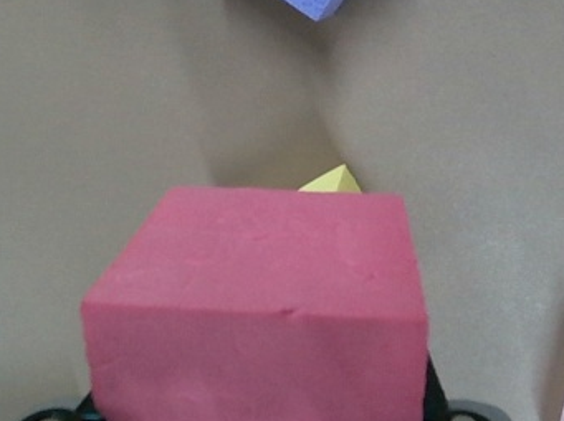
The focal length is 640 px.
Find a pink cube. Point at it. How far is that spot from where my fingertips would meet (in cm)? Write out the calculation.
Where the fingertips would meet: pixel (277, 387), depth ≈ 16.4 cm
Pink cube: pixel (255, 324), depth ≈ 10.9 cm
Forward = object depth - fingertip depth = 10.9 - 16.4 = -5.5 cm
Right of the fingertips ≈ 0.0 cm
Down from the fingertips ≈ -3.2 cm
Total distance = √(forward² + right² + down²) = √((-5.5)² + 0.0² + (-3.2)²) = 6.4 cm
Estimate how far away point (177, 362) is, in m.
0.11
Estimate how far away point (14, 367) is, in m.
0.35
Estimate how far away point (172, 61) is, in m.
0.30
